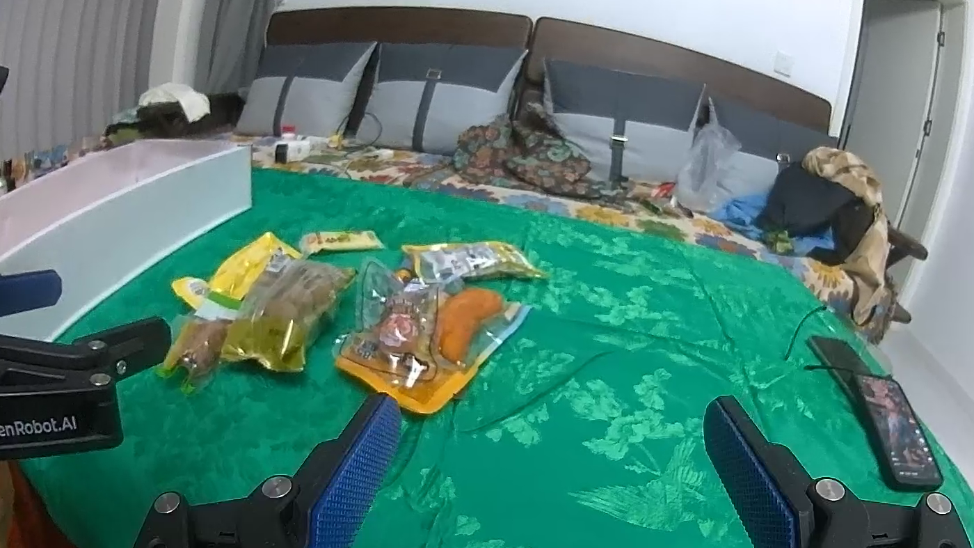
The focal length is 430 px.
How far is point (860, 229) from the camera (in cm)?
109.1
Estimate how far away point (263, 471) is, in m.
0.194
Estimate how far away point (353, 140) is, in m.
1.429
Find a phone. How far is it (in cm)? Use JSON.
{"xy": [899, 444], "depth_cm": 28.2}
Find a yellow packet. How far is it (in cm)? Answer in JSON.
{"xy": [443, 262], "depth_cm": 45.0}
